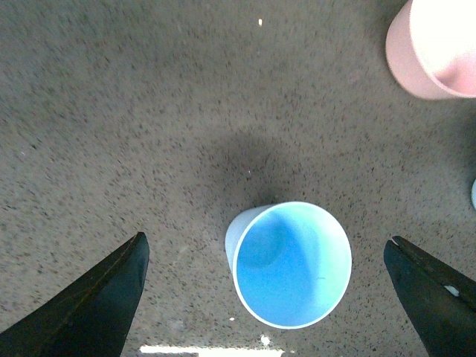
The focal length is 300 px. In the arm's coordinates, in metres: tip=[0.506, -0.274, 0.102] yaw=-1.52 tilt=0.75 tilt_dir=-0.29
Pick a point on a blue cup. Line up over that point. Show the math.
Blue cup: at (288, 249)
Going straight down, the gripper lands at: (191, 238)
Gap right in the picture ≈ 0.075 m
Gap up in the picture ≈ -0.008 m
Picture right, in the arm's axes = (cos(yaw), sin(yaw)) = (cos(-1.52), sin(-1.52)) = (0.051, -0.999)
Picture up, in the arm's axes = (-sin(yaw), cos(yaw)) = (0.999, 0.051)
Move = gap right × picture right + gap up × picture up = 0.075 × (0.051, -0.999) + (-0.008) × (0.999, 0.051) = (-0.004, -0.075) m
Target = tip + move = (0.506, -0.274) + (-0.004, -0.075) = (0.502, -0.349) m
Length of the move = √((-0.004)² + (-0.075)²) = 0.075 m
Lined up before moving (within 0.02 m)? 0.075 ≥ 0.02, so no
